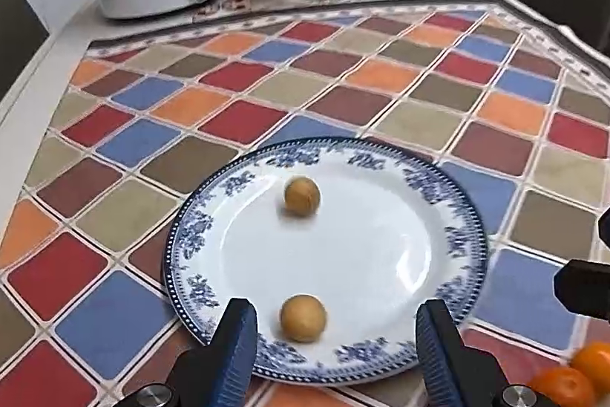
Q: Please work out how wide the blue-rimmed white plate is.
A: 21.0 cm
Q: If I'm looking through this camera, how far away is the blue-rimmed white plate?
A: 31.4 cm
